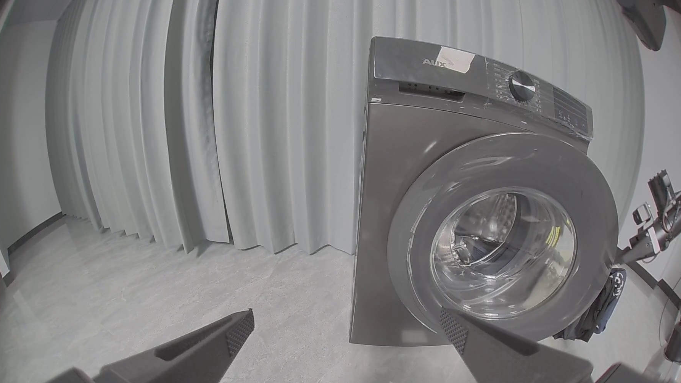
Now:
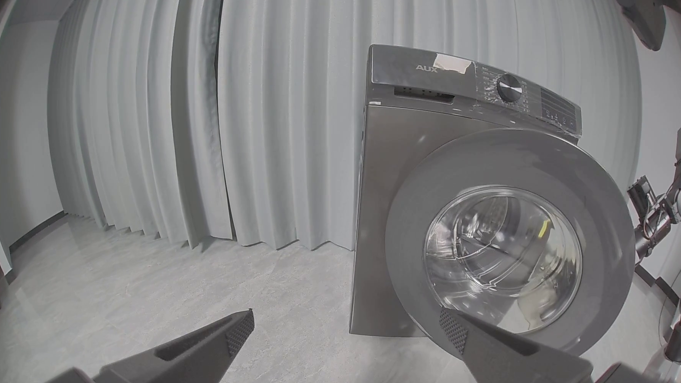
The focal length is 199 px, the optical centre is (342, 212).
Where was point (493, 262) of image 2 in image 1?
[499, 268]
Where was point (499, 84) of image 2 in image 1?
[511, 82]
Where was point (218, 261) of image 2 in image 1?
[214, 265]
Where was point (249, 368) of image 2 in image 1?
[246, 378]
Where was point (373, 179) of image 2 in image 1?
[375, 184]
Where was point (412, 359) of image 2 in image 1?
[415, 369]
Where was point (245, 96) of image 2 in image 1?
[241, 95]
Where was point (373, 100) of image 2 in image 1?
[375, 97]
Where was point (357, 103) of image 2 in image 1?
[358, 102]
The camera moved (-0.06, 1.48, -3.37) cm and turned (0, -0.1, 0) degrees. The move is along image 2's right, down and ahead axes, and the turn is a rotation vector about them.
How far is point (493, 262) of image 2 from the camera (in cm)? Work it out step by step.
Same point in image 1: (499, 268)
Lens distortion: too large to triangulate
Estimated depth ≈ 46.9 cm
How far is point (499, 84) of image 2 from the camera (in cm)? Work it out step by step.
Same point in image 1: (511, 82)
Lens distortion: too large to triangulate
Estimated depth ≈ 28.7 cm
